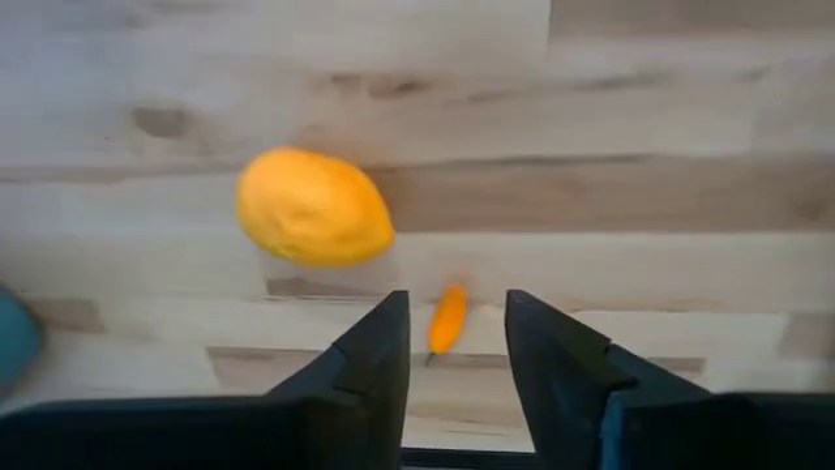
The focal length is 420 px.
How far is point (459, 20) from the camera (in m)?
0.20
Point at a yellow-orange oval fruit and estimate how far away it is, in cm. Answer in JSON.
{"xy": [315, 217], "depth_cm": 19.0}
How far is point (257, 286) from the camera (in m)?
0.27
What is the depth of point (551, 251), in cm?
24.2
